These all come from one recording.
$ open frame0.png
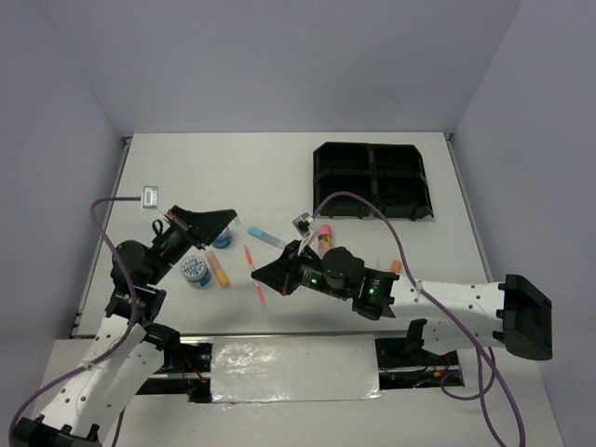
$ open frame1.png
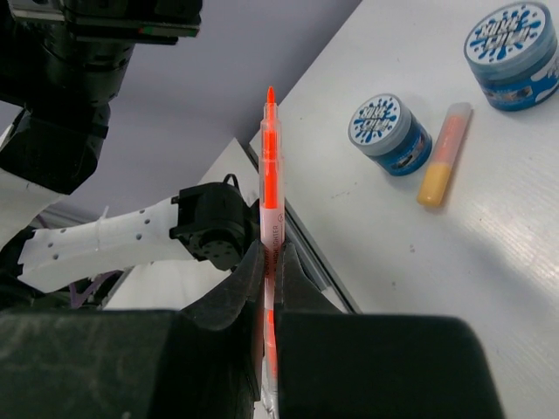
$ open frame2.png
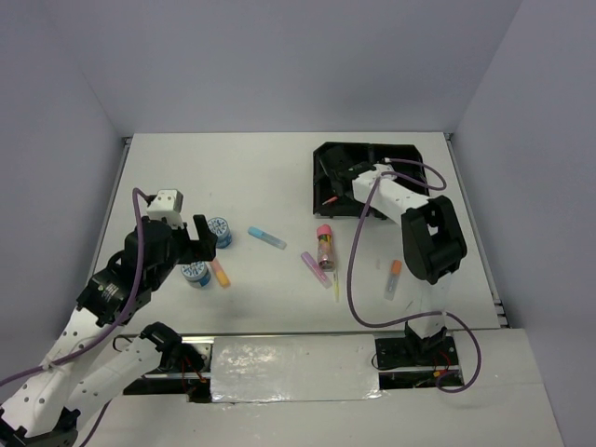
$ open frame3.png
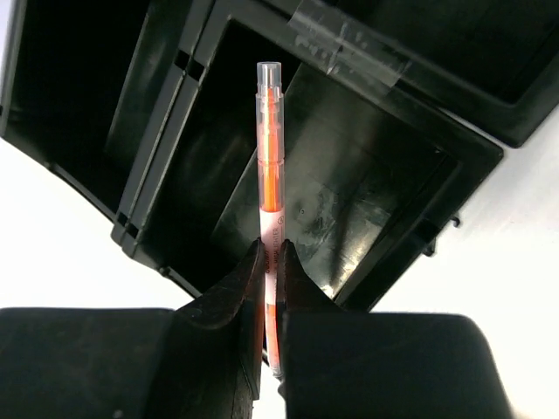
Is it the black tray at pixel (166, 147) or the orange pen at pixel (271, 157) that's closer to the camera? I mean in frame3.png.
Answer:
the orange pen
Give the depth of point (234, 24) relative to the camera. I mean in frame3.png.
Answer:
137 mm
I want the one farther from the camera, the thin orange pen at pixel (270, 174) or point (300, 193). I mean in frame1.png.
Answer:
point (300, 193)
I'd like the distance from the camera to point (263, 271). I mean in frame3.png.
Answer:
133 mm
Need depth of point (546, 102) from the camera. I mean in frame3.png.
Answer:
97 mm
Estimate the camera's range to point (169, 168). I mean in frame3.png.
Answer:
165 mm
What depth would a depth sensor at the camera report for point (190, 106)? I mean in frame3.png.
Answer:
151 mm
